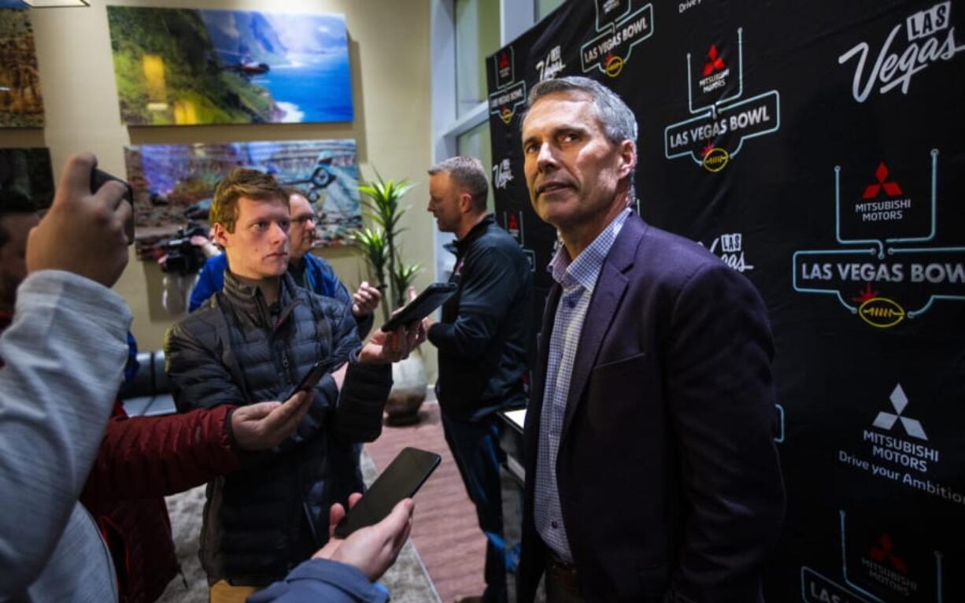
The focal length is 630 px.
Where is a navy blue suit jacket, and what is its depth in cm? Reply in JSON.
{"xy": [663, 431], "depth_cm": 106.2}
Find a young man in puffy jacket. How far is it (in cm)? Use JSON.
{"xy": [273, 366], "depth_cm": 130.7}
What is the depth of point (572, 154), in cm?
125.9
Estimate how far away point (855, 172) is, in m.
1.238
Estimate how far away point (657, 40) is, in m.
1.813
